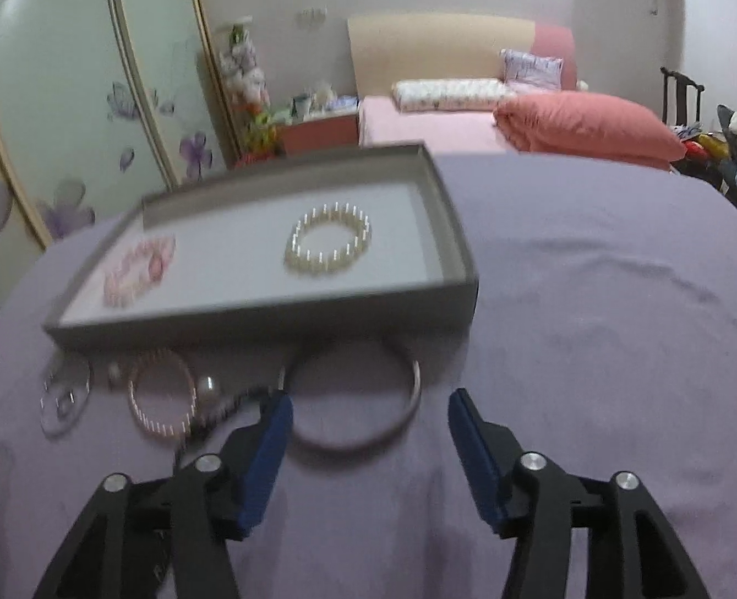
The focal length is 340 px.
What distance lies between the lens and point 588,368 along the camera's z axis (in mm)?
141

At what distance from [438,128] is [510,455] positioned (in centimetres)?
145.8

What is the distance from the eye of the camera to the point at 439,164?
1.069 feet

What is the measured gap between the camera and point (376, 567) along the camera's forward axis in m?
0.094

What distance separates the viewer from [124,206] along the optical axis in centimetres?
103.6

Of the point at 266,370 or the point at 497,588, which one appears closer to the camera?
the point at 497,588

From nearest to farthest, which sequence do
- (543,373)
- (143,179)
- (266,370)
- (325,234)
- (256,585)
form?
1. (256,585)
2. (543,373)
3. (266,370)
4. (325,234)
5. (143,179)

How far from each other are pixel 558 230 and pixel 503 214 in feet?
0.152

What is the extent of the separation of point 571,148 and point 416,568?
3.857 ft

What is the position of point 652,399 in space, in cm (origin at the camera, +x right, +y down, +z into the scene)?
(14.3, 4.8, 11.9)

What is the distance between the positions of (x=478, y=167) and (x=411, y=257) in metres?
0.167

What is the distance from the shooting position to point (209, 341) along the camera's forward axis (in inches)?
6.94

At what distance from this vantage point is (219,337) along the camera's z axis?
0.566 feet

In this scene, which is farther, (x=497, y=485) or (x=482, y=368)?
(x=482, y=368)

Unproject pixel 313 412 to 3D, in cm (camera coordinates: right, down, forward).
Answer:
(-2.5, 5.1, 14.7)

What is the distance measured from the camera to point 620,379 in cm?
13.2

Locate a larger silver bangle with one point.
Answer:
(411, 396)

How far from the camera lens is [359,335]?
172mm
